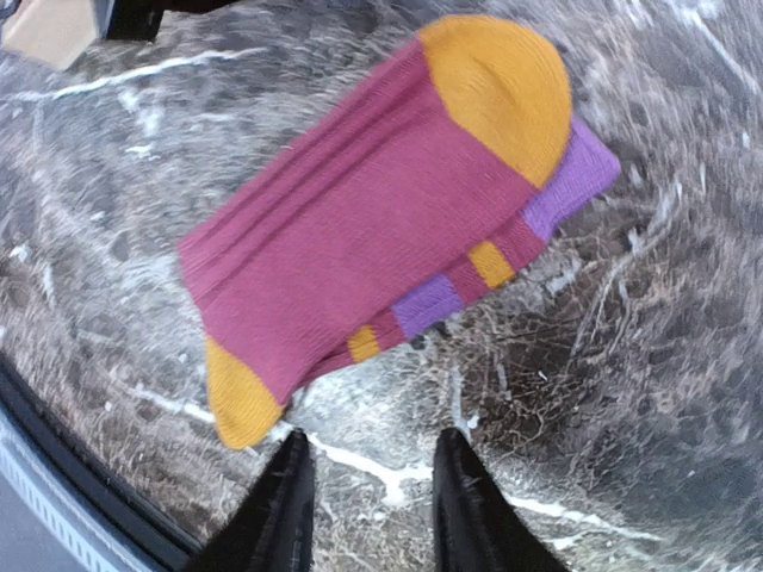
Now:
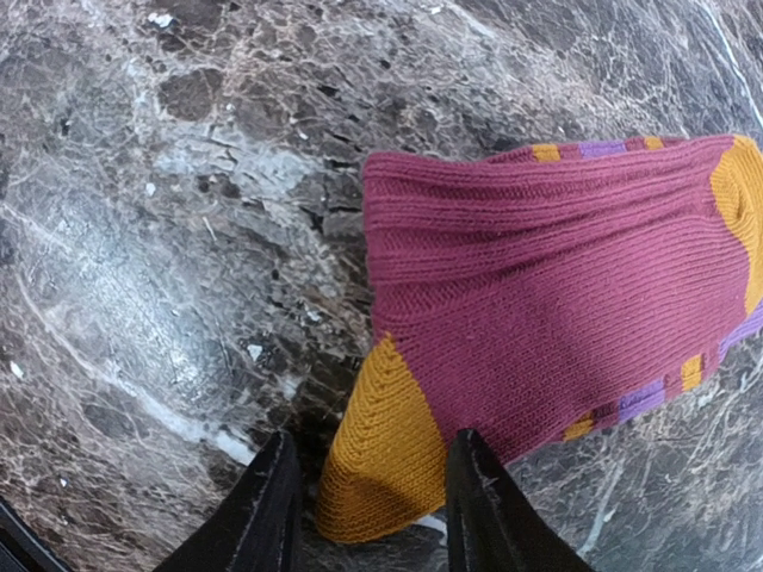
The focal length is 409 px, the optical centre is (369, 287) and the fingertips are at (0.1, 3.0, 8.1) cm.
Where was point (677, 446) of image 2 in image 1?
[537, 340]
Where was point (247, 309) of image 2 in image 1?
[174, 337]
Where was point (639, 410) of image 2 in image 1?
[435, 317]
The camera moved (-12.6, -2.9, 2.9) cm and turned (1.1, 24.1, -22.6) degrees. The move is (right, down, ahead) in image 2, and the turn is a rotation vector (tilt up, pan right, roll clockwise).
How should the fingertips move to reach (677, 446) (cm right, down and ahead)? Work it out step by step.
In image 1: (537, 340)
Lens distortion: too large to triangulate
Depth ≈ 11.5 cm
Right of the camera ≈ 11.5 cm
Down from the camera ≈ 6.0 cm
From the fingertips = (right, down, depth) − fingertips = (11.5, 6.0, 11.5) − (0.1, 3.0, 8.1) = (11.4, 3.0, 3.4) cm
Between the fingers? no
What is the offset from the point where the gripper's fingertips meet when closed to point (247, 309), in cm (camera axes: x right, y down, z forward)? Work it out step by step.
In image 1: (174, 337)
Lens distortion: too large to triangulate
Depth ≈ 9.2 cm
Right of the camera = (x − centre x) × depth ÷ focal length = (247 − 369) × 9.2 ÷ 409 = -2.7 cm
Down from the camera = (y − centre y) × depth ÷ focal length = (309 − 287) × 9.2 ÷ 409 = 0.5 cm
From the fingertips = (right, down, depth) − fingertips = (-2.7, 0.5, 9.2) − (0.1, 3.0, 8.1) = (-2.8, -2.5, 1.1) cm
Between the fingers? no
